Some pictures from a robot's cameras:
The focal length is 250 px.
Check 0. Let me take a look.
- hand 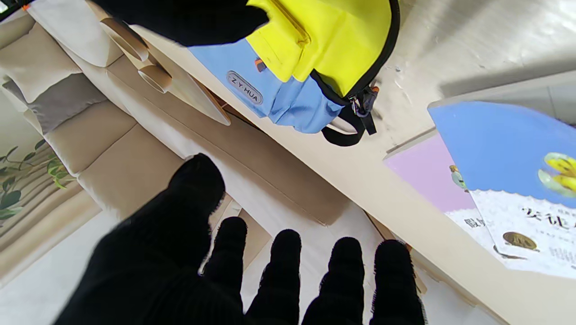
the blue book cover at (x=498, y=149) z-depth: 18.9 centimeters.
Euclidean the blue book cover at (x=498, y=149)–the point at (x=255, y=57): 26.7 centimeters.
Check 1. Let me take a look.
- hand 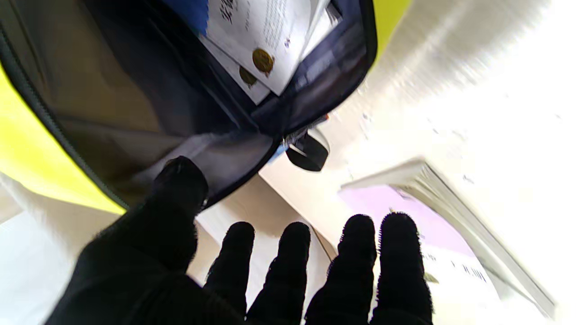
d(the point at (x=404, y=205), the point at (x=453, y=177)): 7.7 centimeters.
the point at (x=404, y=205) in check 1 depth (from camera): 30.6 centimeters.
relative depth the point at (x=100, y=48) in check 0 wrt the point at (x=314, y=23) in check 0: 54.5 centimeters.
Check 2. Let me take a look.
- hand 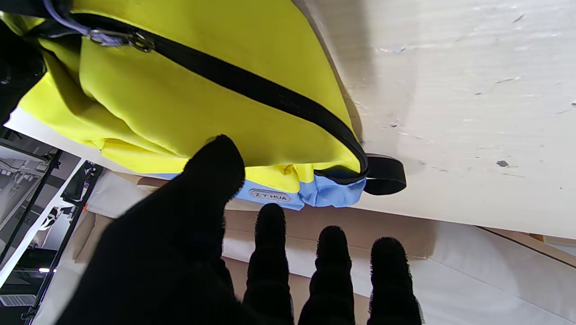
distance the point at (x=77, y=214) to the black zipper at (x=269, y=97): 123.9 centimeters.
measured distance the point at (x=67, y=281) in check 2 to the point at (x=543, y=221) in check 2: 132.3 centimeters.
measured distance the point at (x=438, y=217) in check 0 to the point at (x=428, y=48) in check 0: 27.1 centimeters.
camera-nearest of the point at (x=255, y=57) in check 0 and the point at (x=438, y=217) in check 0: The point at (x=255, y=57) in check 0.
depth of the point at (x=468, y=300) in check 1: 35.3 centimeters.
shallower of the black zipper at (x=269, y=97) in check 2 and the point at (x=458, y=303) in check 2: The black zipper at (x=269, y=97) in check 2.
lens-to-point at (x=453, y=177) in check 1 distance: 24.0 centimeters.
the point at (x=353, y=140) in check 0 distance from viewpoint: 33.8 centimeters.
